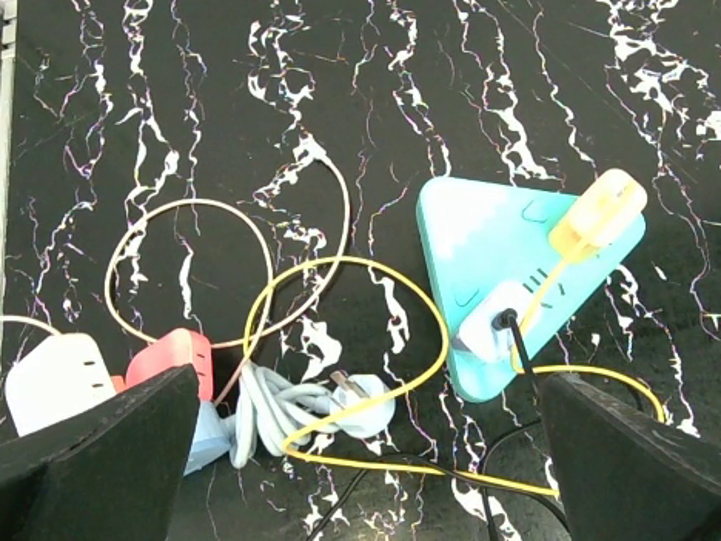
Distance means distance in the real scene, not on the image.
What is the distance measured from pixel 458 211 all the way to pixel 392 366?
0.105 m

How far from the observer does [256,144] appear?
0.463 metres

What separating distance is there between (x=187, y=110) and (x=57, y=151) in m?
0.113

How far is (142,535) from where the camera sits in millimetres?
114

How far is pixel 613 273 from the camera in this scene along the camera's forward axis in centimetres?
37.5

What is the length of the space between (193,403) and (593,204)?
23.5cm

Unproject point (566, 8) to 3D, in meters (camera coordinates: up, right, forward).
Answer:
(0.196, 0.154, 0.454)

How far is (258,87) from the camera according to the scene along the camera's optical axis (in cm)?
48.3

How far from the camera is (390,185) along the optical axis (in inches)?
16.85

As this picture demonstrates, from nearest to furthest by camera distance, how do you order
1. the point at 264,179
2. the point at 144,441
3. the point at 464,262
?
the point at 144,441 < the point at 464,262 < the point at 264,179

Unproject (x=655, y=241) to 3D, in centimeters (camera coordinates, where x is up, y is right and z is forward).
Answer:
(1.9, 18.8, 37.7)

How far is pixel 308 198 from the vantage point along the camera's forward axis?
437 millimetres

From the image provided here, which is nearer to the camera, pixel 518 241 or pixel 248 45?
pixel 518 241

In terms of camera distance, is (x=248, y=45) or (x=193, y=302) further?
(x=248, y=45)

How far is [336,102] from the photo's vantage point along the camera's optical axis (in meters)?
0.463

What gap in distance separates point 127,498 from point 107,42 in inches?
20.42

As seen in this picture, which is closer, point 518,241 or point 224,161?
point 518,241

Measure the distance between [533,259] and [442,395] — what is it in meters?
0.099

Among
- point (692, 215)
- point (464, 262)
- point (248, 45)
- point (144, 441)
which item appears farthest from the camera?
point (248, 45)

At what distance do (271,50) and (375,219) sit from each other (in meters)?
0.179

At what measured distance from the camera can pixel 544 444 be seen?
0.346 m

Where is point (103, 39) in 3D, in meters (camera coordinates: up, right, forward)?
(0.200, -0.222, 0.534)

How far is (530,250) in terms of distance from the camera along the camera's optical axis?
13.80 inches
